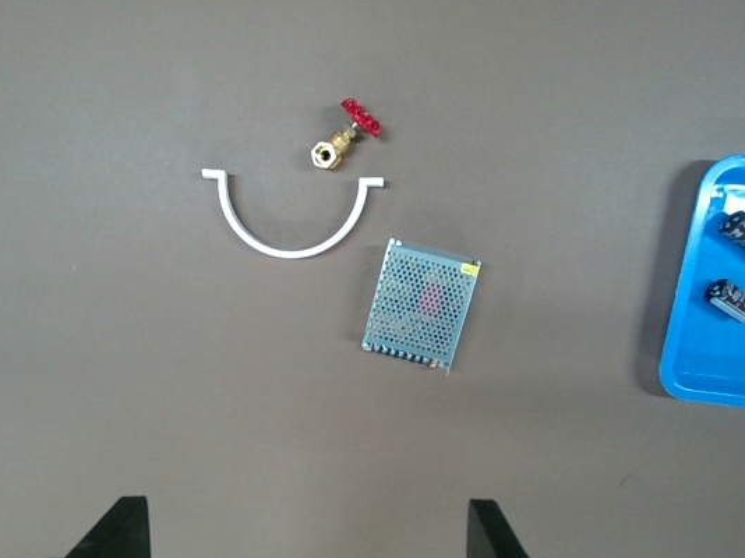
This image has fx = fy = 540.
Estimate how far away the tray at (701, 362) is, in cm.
58.2
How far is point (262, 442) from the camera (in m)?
0.663
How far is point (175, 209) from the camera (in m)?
0.619
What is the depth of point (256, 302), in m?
0.632
